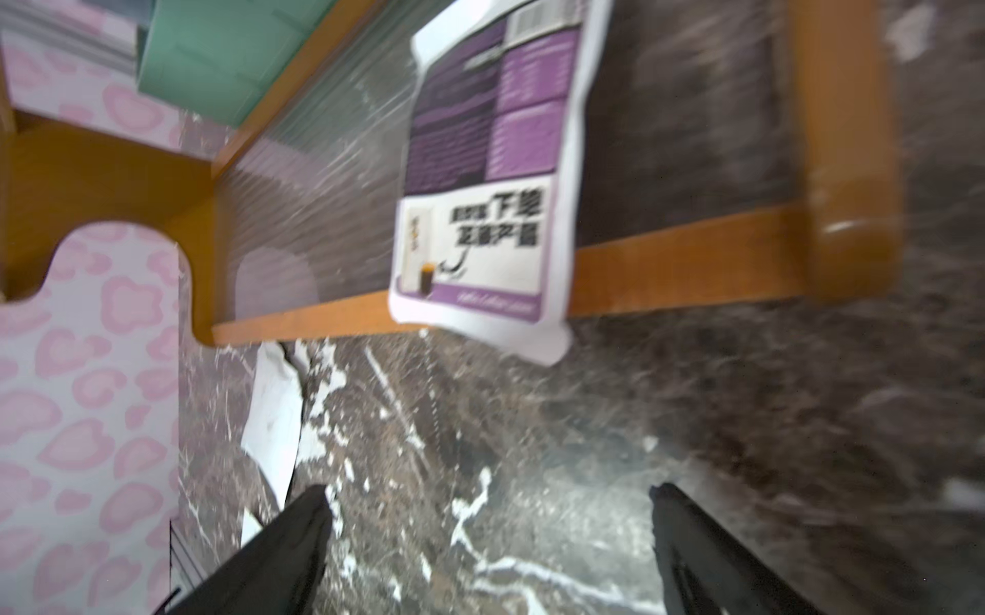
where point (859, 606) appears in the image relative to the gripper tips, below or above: Below.
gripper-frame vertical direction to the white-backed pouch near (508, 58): Up.
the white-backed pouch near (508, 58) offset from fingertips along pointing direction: 7.5 cm.
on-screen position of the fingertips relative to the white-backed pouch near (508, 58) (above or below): Below.
